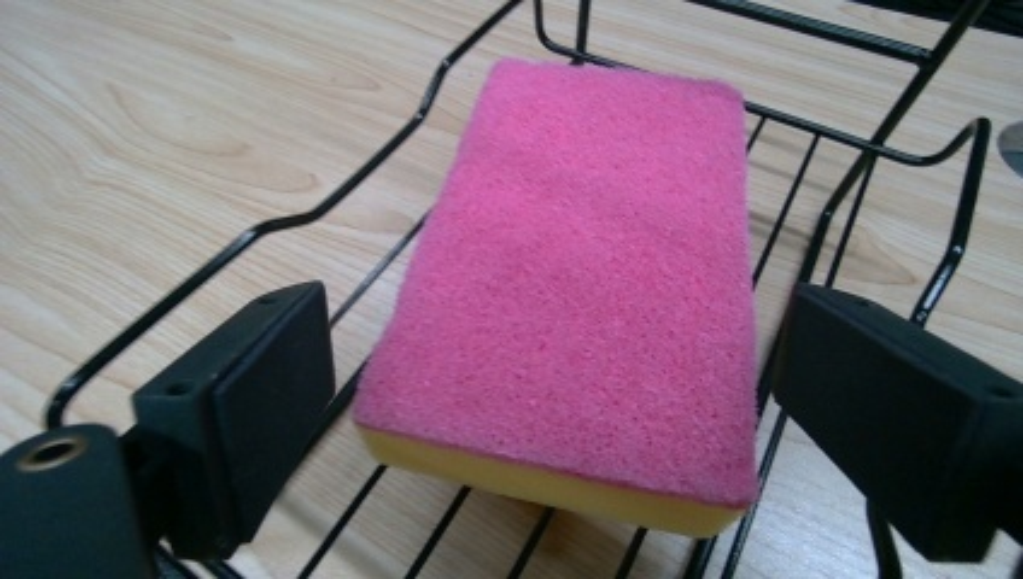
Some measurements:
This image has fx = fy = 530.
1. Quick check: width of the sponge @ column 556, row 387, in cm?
5.8 cm
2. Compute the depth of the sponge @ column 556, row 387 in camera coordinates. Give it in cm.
8.0 cm
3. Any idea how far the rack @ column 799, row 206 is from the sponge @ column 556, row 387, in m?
0.163 m
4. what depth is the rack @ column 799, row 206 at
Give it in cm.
19.7 cm
